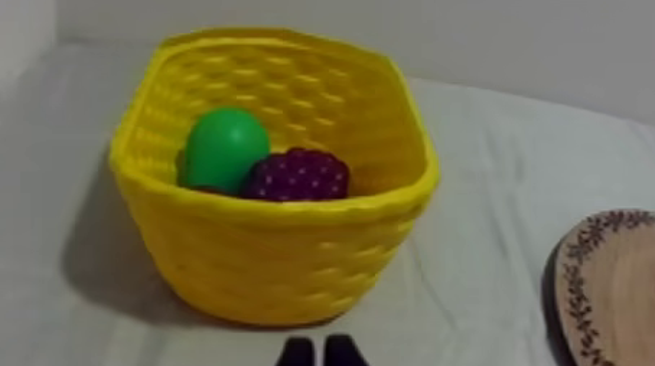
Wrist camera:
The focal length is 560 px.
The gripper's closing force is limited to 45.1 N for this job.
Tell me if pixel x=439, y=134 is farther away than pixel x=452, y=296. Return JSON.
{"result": true}
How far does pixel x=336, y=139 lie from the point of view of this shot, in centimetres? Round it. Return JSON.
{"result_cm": 47}
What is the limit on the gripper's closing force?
45.1 N
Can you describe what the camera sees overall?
A woven-textured container with a few colorful items inside stands on a pale, cloth-like surface. Part of a round, wood-colored object with a dark decorative rim shows at the right edge. The tips of the dark gripper are visible at the bottom.
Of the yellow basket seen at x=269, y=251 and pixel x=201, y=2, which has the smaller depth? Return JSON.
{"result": "yellow basket seen at x=269, y=251"}
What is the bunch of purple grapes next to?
It is next to a smooth, rounded green object.
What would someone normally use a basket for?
Holding or carrying things
